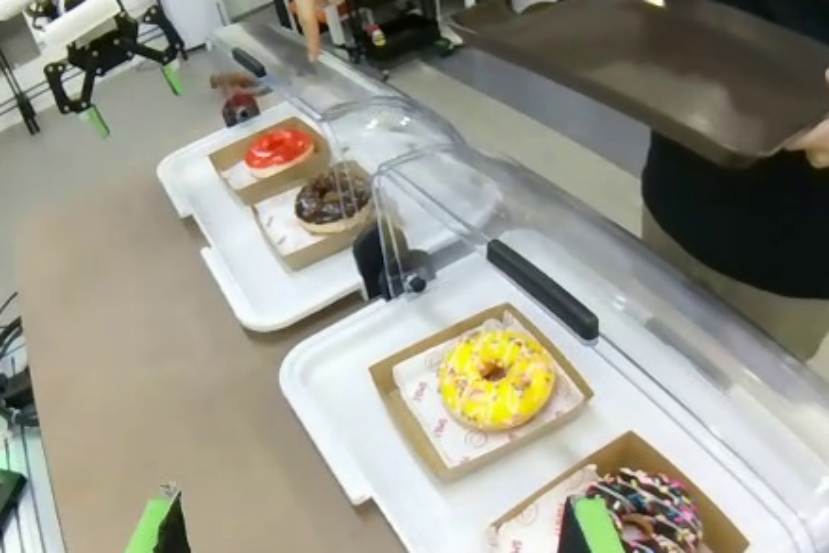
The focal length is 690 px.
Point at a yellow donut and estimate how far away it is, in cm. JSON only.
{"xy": [499, 374], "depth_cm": 55.4}
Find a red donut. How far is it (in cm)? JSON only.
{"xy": [280, 148], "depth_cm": 89.2}
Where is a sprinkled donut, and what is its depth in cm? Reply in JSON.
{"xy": [658, 523], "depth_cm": 41.5}
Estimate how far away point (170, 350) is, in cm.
71.6
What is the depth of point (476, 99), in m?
2.702
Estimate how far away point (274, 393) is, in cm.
63.7
